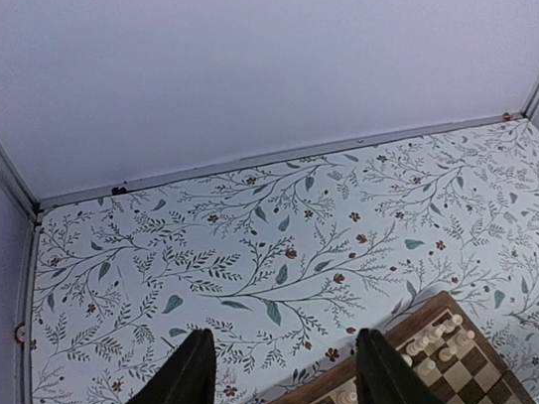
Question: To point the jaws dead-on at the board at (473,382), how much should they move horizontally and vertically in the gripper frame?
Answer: Go 22.4 cm to the right and 26.9 cm down.

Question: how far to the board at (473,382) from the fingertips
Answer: Something like 36.7 cm.

